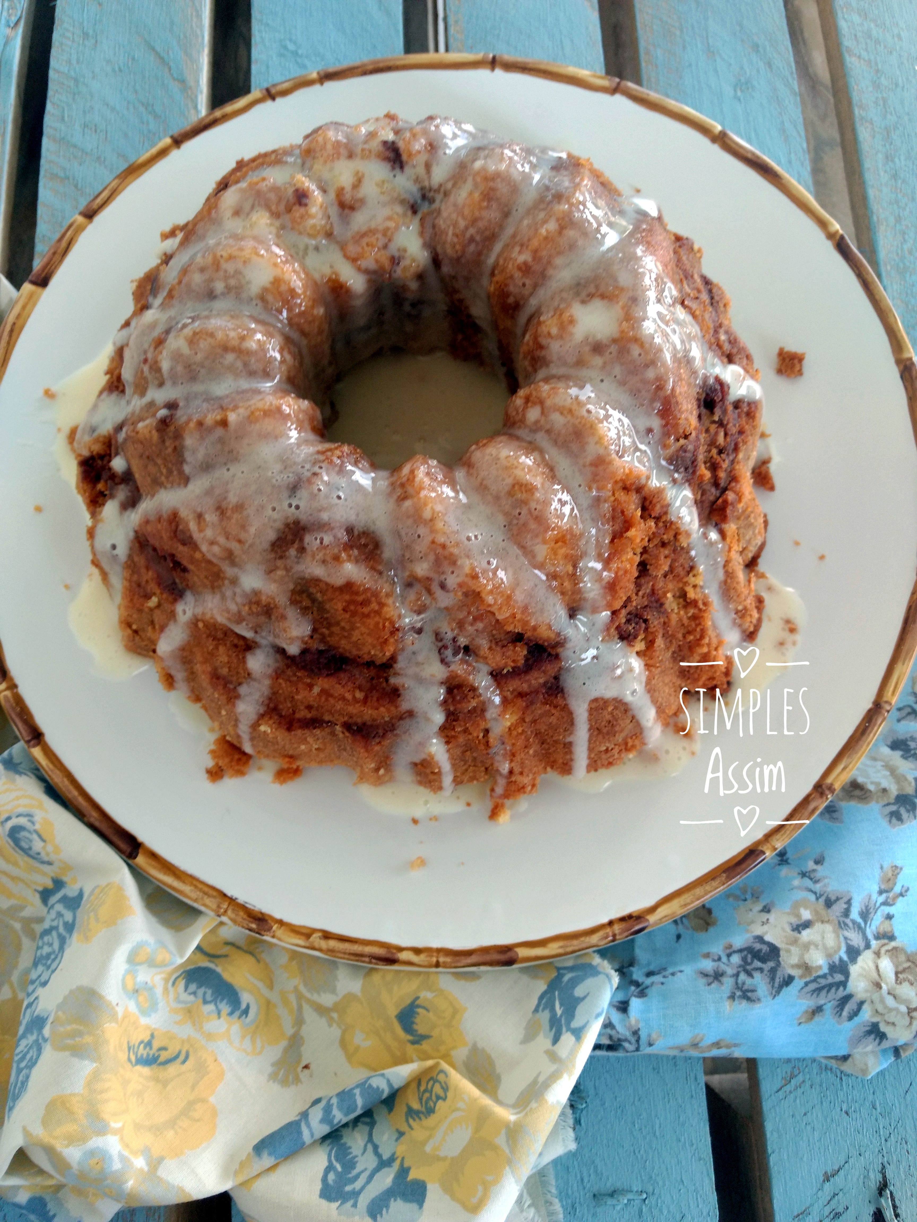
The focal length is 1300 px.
**Tell me the width of the bundt cake located at [425, 545] in the real world.
1: 0.230 m
2: 0.797 m
3: 0.428 m**
1

**At what distance from the camera does the bundt cake located at [425, 545] appear?
1: 0.192 m
2: 0.397 m**
2

